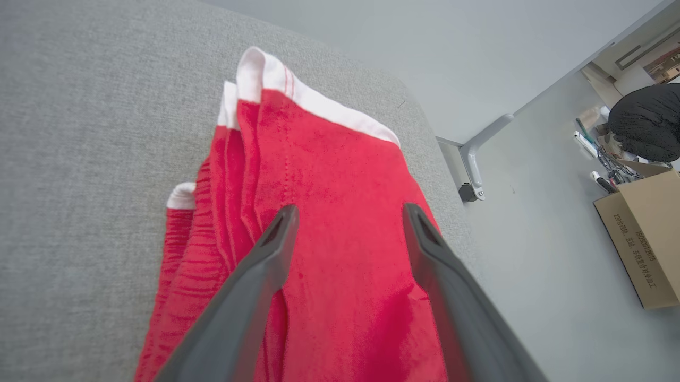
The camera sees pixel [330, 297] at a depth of 10.6 centimetres.
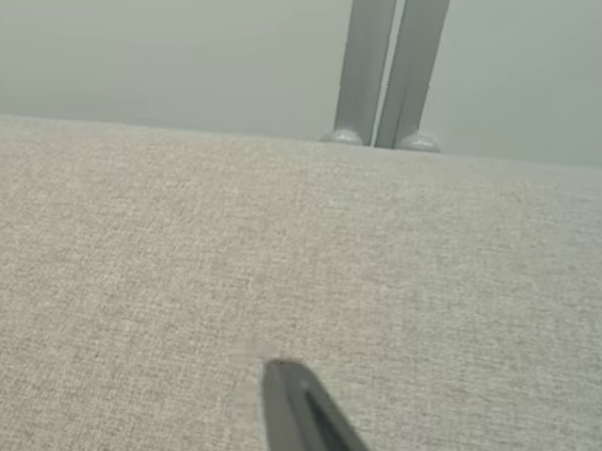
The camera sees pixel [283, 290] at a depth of 27.7 centimetres.
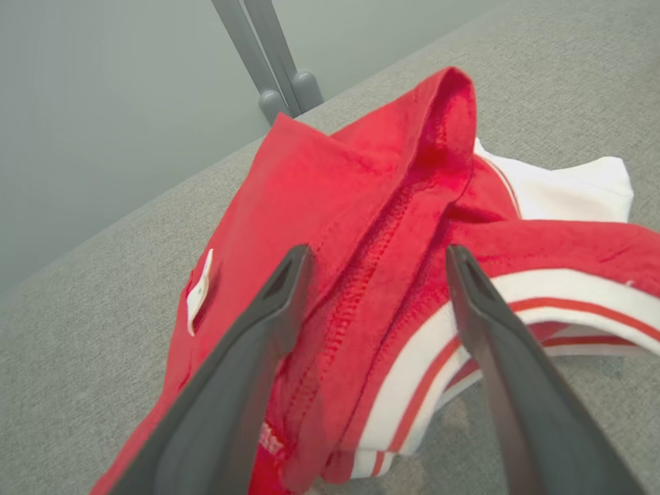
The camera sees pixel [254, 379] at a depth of 7.0 centimetres.
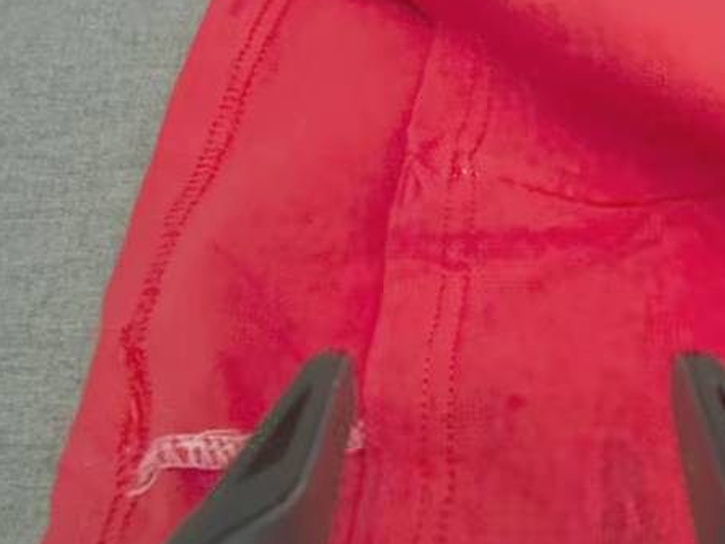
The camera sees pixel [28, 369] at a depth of 17.8 centimetres.
